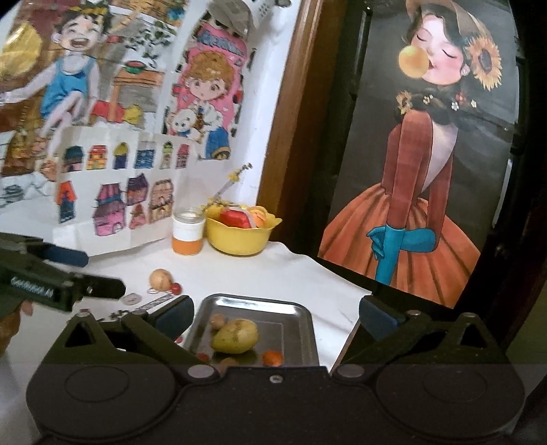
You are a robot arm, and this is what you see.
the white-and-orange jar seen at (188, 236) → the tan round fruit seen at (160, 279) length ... 16.6 cm.
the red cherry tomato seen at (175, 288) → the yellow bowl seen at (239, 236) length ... 22.0 cm.
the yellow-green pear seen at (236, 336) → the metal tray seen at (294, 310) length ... 16.7 cm.
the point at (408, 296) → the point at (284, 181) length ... 62.4 cm.
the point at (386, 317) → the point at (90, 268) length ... 56.0 cm.
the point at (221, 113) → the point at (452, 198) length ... 77.6 cm.
